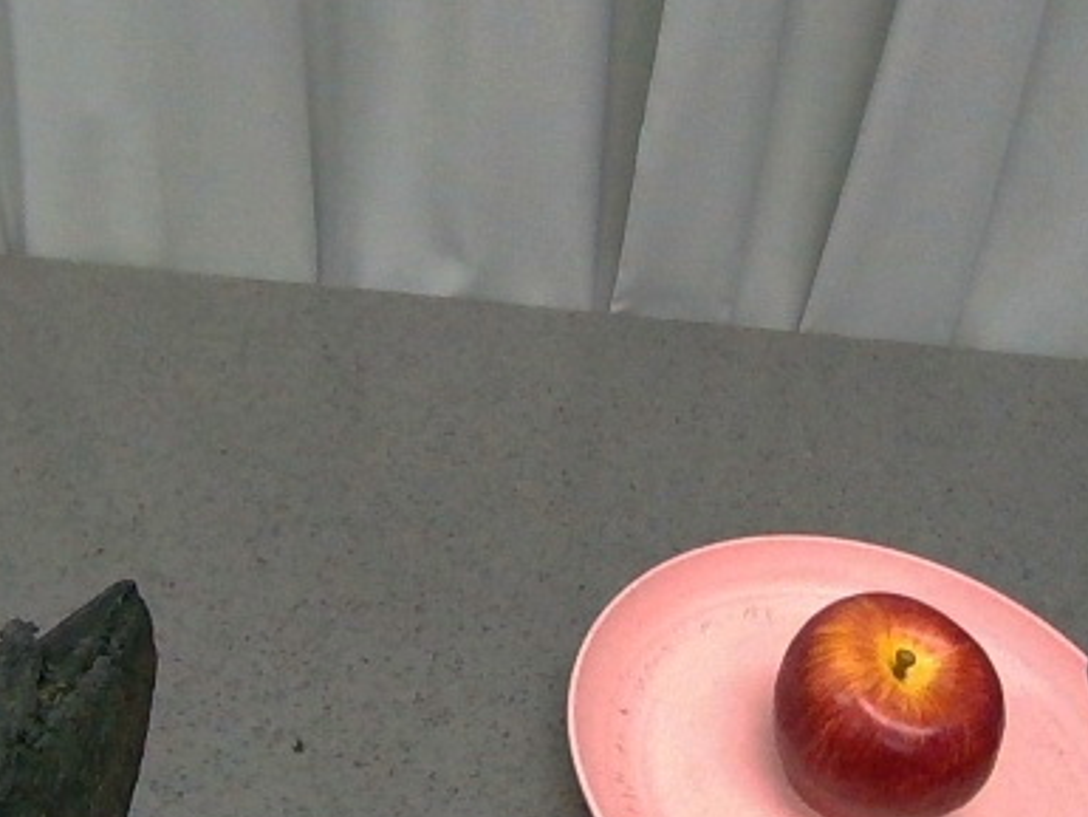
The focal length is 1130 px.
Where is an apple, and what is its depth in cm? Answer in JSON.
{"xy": [891, 713], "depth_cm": 38.2}
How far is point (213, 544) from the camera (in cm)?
53.8
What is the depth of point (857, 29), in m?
0.647
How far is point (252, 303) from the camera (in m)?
0.740
